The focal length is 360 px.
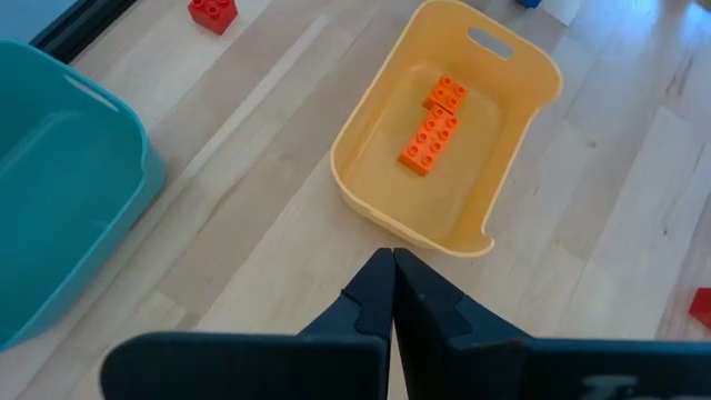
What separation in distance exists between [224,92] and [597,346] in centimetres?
37.6

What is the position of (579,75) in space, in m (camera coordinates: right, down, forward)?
(0.261, -0.152, 0.421)

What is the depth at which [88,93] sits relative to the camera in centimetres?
27.6

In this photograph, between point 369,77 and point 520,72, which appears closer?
point 520,72

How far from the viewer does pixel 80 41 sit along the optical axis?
33.7 centimetres

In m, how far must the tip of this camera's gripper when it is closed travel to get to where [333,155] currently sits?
0.171

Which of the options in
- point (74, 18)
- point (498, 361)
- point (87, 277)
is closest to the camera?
point (498, 361)

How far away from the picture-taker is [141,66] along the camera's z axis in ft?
1.138

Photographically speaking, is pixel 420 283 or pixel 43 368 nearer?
pixel 420 283

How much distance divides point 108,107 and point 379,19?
0.927 feet

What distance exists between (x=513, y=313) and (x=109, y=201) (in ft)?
1.270

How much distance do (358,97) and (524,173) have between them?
195mm

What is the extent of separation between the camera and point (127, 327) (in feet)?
0.968

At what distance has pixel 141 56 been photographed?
0.349 m

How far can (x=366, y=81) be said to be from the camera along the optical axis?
0.380 m

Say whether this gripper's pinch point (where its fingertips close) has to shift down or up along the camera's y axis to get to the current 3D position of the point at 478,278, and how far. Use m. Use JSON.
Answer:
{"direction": "down", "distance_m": 0.054}

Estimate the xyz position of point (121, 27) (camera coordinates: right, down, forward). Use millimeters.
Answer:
(-235, -175, 353)

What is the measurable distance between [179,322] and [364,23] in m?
0.352

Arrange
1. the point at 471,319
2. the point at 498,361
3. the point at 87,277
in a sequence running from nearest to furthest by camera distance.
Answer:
the point at 498,361 → the point at 471,319 → the point at 87,277

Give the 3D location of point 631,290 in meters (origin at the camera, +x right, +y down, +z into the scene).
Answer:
(0.285, 0.091, 0.371)

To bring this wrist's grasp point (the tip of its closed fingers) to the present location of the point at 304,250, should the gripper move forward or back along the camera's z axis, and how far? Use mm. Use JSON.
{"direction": "forward", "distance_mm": 222}

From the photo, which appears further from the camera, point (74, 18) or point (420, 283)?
point (74, 18)

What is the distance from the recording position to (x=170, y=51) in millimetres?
355

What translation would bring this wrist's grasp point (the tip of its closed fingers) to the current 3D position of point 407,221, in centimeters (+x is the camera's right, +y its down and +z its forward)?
(3.7, -0.1, 24.0)

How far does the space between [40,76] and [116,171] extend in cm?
8.8

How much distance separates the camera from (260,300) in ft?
1.038

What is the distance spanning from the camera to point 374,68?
1.264ft
